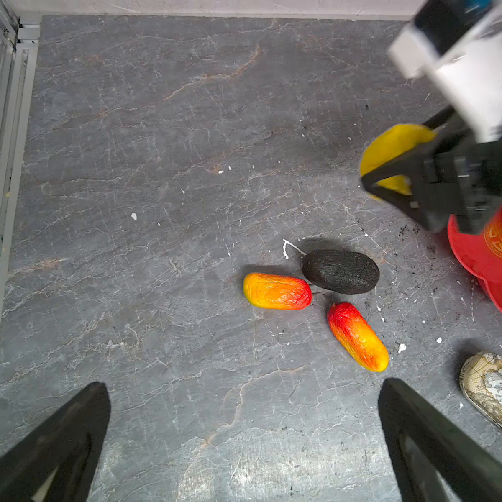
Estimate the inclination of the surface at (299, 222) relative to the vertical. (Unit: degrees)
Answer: 90
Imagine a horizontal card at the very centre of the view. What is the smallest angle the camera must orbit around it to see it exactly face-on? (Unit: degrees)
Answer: 14
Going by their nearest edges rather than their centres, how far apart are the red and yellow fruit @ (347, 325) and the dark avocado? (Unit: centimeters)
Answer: 1.1
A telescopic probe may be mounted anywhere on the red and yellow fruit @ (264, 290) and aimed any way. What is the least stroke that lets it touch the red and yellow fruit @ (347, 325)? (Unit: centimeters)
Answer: 2.7
